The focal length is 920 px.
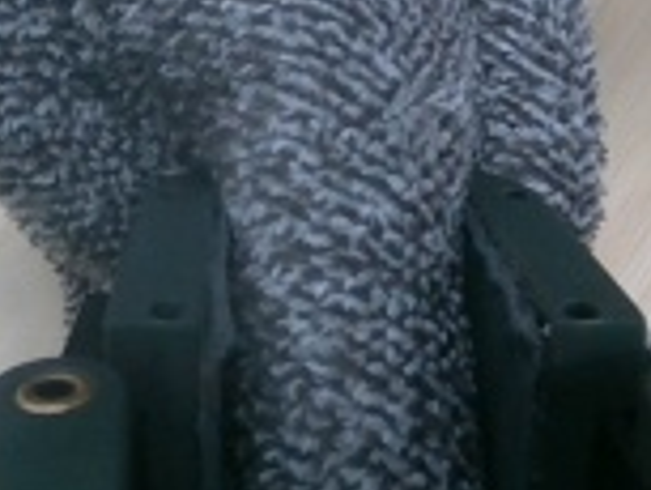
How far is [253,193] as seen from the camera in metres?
0.086

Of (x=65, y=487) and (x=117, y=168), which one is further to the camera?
(x=117, y=168)

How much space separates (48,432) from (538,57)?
0.210ft

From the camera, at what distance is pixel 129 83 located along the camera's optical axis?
0.296ft

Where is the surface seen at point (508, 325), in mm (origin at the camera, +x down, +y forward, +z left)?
(7, 79, -15)

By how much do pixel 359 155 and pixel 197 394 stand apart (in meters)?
0.028

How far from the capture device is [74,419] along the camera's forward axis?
0.064 metres

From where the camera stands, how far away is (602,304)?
76mm

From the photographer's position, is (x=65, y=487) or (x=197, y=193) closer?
(x=65, y=487)

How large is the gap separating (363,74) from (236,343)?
0.093ft

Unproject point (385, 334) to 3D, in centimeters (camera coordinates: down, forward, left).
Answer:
(0.8, 8.4, -0.5)

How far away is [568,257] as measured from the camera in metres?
0.083

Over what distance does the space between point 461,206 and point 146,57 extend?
34mm

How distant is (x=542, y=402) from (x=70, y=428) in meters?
0.037

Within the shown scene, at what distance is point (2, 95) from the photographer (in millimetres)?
88

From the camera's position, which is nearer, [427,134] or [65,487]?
[65,487]

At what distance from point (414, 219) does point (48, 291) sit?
0.383 ft

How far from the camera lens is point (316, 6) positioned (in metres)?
0.089

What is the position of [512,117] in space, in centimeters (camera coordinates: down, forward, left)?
(-1.4, 9.8, -1.9)

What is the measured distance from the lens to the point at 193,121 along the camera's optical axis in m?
0.090

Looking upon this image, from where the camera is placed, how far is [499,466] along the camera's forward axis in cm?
8.3
